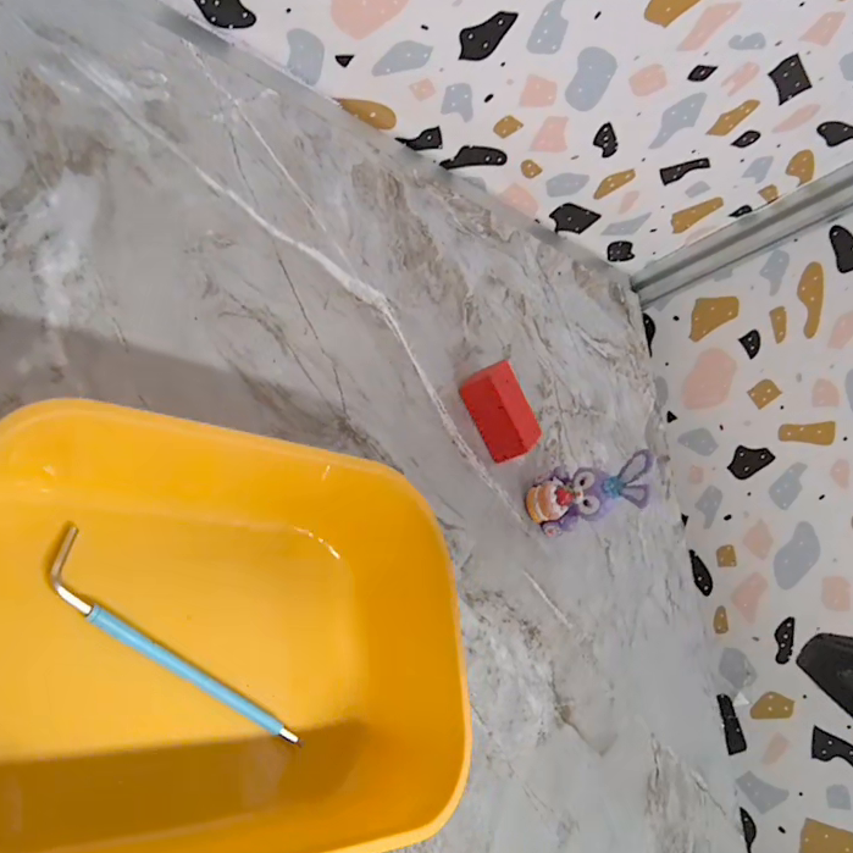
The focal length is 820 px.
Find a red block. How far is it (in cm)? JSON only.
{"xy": [493, 391], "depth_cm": 55.2}
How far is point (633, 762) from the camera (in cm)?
62.6
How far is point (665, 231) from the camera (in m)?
0.795
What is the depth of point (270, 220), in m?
0.466
